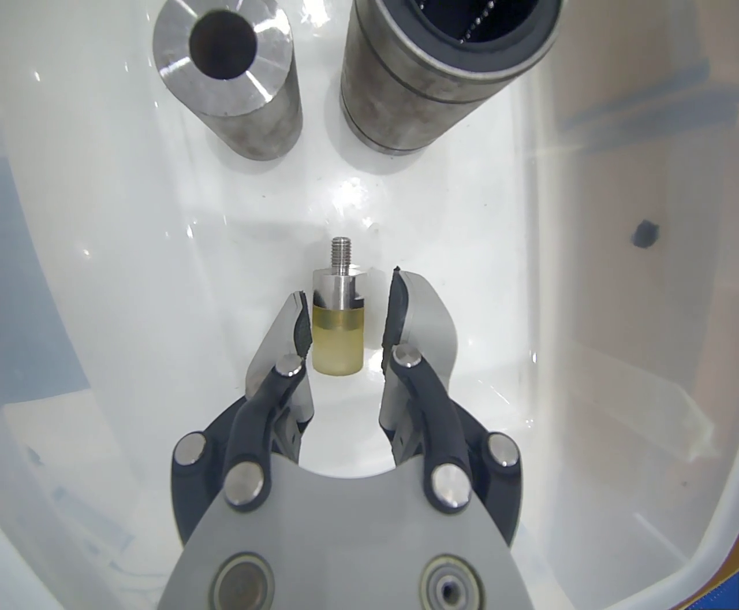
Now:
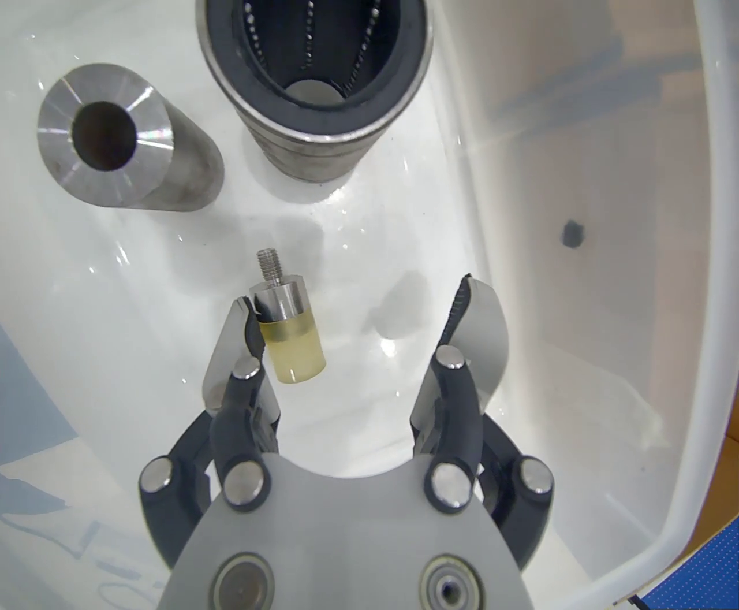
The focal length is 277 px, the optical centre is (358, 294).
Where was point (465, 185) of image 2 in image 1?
[528, 185]
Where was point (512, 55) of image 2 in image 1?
[601, 62]
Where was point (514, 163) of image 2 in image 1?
[586, 166]
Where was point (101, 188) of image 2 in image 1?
[206, 92]
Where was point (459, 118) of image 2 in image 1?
[533, 119]
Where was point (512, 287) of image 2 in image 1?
[560, 294]
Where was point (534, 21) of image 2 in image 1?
[629, 33]
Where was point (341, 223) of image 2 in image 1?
[404, 200]
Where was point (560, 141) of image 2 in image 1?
[642, 144]
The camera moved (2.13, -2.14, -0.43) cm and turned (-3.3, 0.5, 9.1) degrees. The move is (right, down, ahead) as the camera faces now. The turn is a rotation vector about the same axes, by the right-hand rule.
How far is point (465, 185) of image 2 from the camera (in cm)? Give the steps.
Same point in image 1: (528, 185)
Lens distortion: too large to triangulate
Estimated depth ≈ 13.7 cm
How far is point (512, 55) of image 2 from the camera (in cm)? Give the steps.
Same point in image 1: (601, 62)
Lens distortion: too large to triangulate
Estimated depth ≈ 9.2 cm
